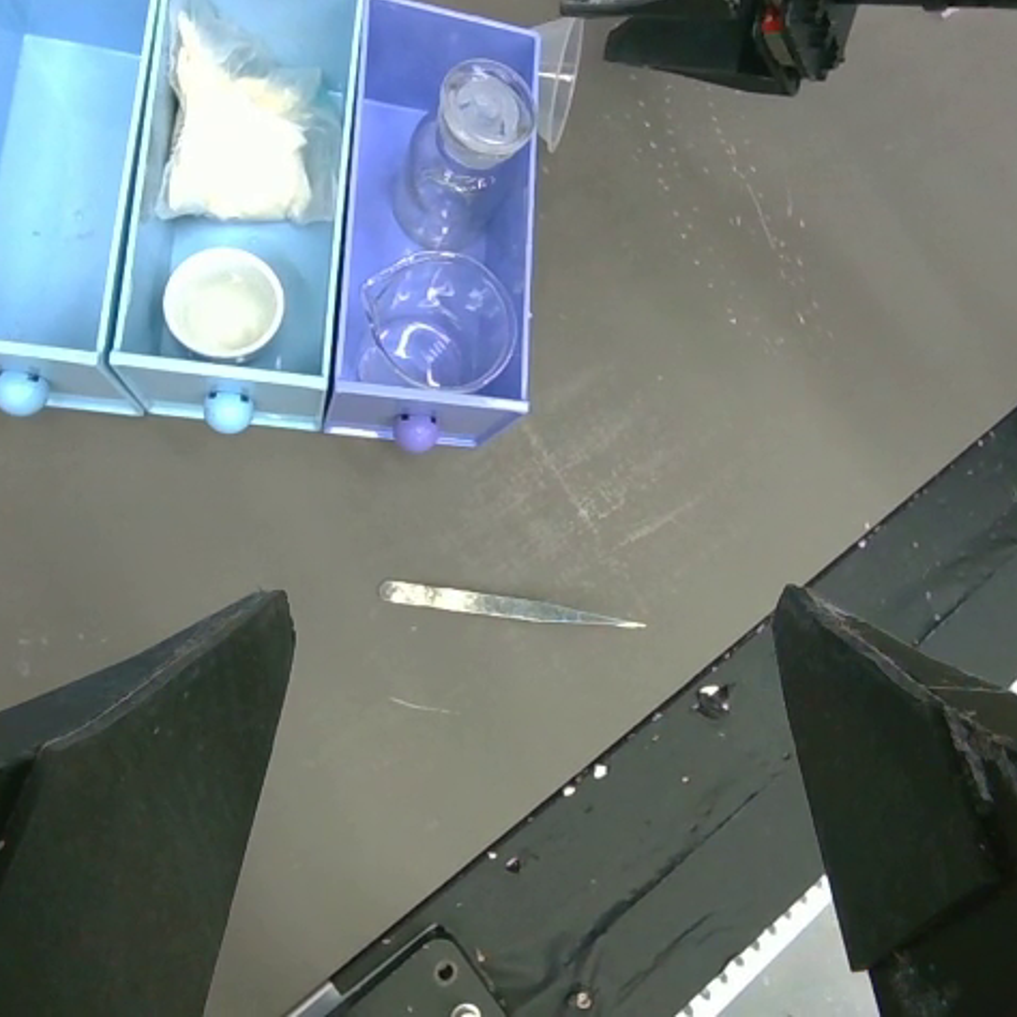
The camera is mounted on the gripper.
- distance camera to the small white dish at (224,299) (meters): 0.34
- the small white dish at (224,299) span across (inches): 2
